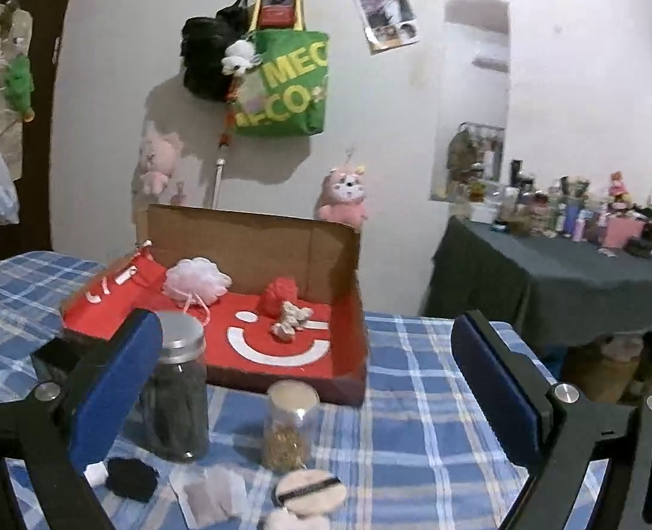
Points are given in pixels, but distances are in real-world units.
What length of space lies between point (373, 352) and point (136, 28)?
1592 mm

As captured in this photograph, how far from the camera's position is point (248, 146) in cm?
136.6

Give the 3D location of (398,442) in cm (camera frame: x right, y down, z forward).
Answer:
(7.2, 17.6, 33.1)

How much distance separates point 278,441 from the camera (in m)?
0.276

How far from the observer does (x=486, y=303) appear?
3.258 ft

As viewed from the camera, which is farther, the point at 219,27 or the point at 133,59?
the point at 133,59

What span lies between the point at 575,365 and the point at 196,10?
2.013 m

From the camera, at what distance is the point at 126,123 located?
1.343m

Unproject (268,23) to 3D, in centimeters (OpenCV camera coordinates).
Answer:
(-19.8, -85.4, 110.4)

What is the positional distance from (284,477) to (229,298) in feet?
1.215

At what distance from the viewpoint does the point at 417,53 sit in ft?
4.036

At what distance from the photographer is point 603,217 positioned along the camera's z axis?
1137 millimetres

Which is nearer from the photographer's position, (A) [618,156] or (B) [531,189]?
(B) [531,189]

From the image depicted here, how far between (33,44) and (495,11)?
6.660 ft

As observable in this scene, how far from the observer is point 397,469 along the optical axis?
0.967ft

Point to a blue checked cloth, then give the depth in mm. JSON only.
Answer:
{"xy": [404, 421], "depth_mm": 362}

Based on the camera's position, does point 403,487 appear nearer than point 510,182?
Yes

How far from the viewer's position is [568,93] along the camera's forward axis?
1.241 m

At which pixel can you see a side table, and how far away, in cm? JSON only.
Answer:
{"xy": [578, 274], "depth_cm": 80.5}
